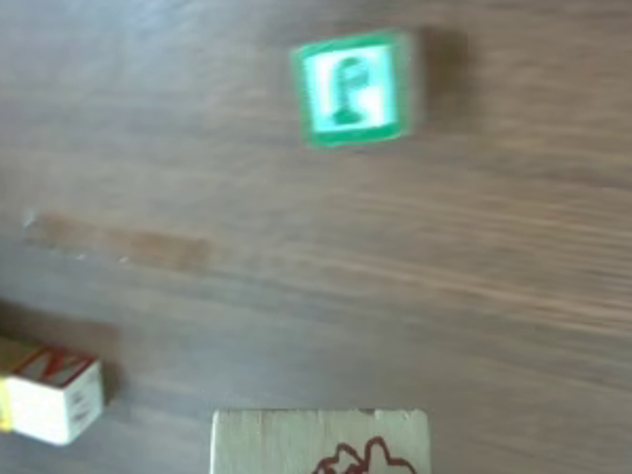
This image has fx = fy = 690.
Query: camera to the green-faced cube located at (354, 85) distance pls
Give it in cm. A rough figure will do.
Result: 20 centimeters
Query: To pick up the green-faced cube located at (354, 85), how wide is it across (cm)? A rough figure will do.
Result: 3 centimeters
